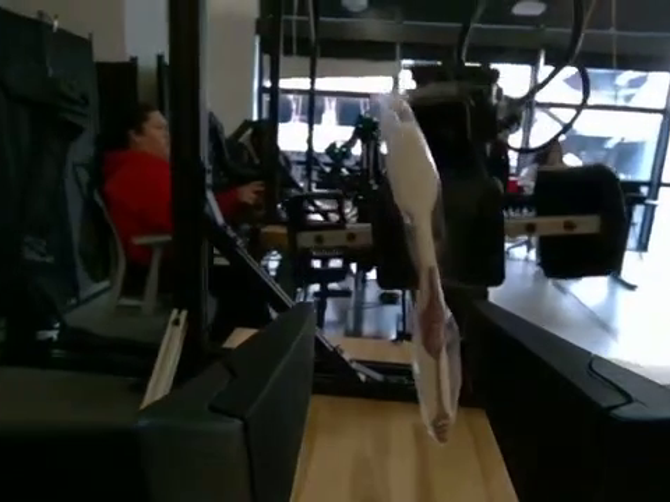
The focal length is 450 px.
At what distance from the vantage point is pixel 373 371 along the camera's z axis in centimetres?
61.7

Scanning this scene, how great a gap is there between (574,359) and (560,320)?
10.476 ft

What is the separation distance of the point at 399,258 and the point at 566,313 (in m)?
3.186

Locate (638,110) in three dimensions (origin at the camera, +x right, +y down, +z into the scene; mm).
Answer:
(2647, -1223, 3802)

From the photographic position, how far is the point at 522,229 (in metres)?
0.237

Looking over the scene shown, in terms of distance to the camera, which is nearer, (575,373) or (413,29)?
(575,373)

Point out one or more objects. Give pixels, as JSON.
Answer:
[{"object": "wrapped toothbrush", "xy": [423, 265]}]

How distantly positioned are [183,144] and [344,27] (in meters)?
3.467

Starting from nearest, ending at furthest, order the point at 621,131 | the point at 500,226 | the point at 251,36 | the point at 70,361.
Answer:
the point at 500,226 → the point at 70,361 → the point at 251,36 → the point at 621,131

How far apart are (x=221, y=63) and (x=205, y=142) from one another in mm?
3281

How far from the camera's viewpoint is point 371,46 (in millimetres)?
3775

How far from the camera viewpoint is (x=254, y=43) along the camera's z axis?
3428 mm

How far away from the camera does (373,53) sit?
12.423 ft

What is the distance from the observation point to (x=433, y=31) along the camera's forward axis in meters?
3.493

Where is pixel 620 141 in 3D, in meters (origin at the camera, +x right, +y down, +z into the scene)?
(2.552, -0.980, 3.915)

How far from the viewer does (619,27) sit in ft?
12.050

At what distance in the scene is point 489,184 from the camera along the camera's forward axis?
231mm

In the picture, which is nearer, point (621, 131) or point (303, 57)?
point (303, 57)
